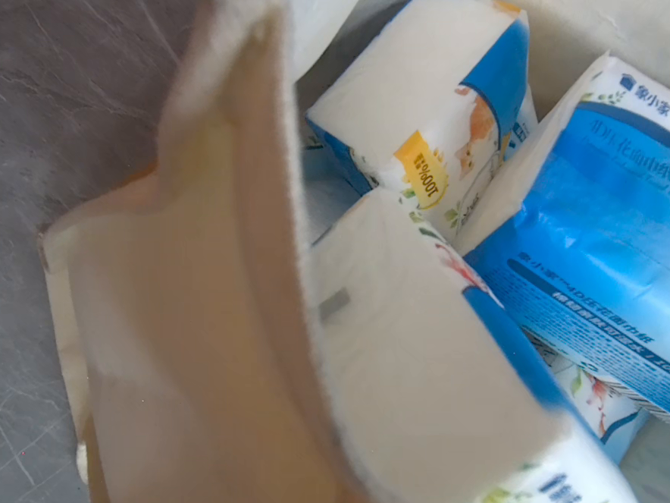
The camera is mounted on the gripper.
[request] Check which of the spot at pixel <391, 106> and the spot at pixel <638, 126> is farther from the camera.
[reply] The spot at pixel <391, 106>.
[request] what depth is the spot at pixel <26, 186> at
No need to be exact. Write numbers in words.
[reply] Thirty-two centimetres.
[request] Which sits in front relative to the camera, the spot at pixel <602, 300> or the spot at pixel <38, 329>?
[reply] The spot at pixel <602, 300>.
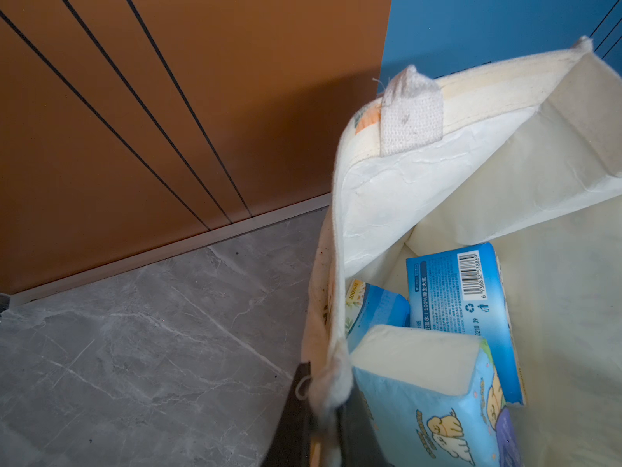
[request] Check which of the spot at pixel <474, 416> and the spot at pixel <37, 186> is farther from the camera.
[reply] The spot at pixel <37, 186>.
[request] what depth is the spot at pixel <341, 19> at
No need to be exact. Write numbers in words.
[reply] Twenty-three centimetres.
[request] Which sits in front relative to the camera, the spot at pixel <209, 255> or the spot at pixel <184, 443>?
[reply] The spot at pixel <184, 443>.
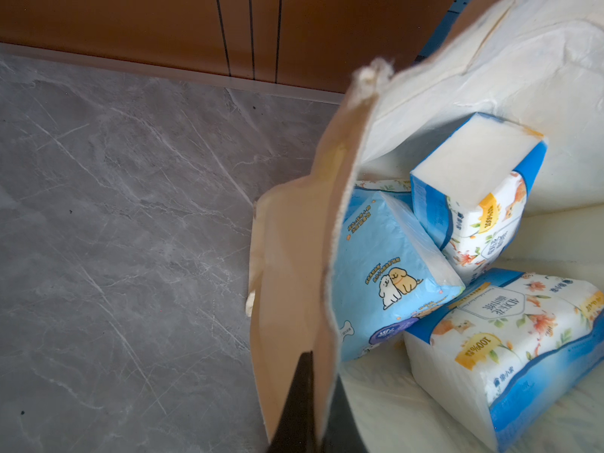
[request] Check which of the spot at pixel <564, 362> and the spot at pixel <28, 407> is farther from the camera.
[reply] The spot at pixel <28, 407>.
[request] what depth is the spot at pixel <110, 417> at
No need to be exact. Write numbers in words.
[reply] Thirty centimetres.
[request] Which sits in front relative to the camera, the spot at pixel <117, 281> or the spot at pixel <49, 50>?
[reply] The spot at pixel <117, 281>.
